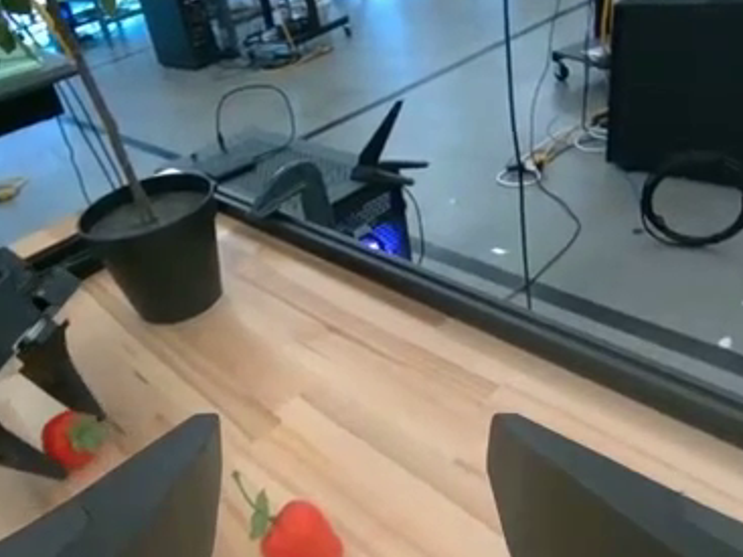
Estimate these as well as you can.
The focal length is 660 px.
Measured across, the dark plant pot near x=160, y=256 comes to 0.09 metres.
The estimate for the length of the dark plant pot near x=160, y=256 is 0.14 metres.
The estimated depth of the dark plant pot near x=160, y=256 from the camera is 0.53 metres.
